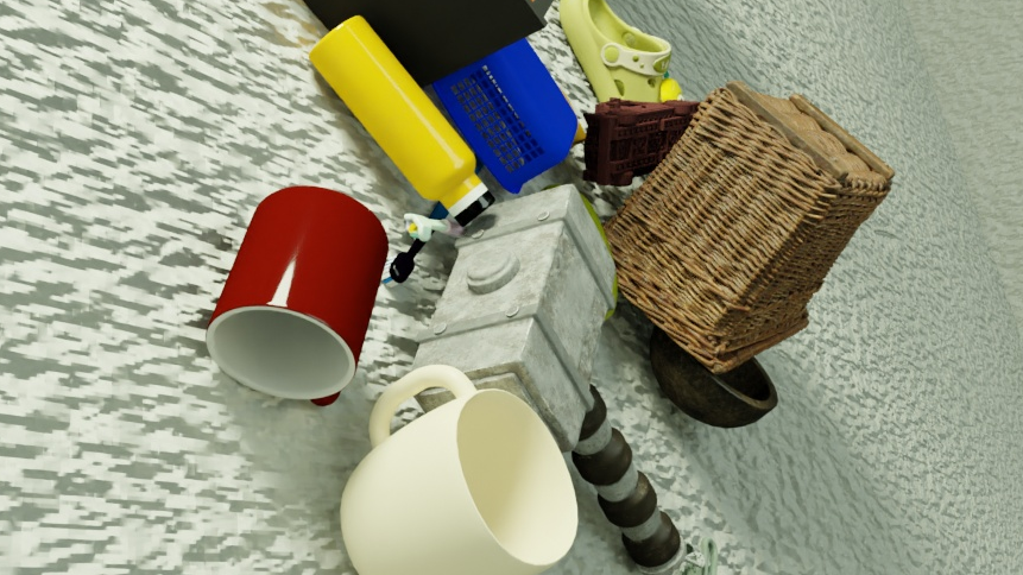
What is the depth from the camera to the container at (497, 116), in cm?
80.9
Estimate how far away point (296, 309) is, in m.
0.528
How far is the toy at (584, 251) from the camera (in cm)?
83.0
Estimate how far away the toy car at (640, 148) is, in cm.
94.6
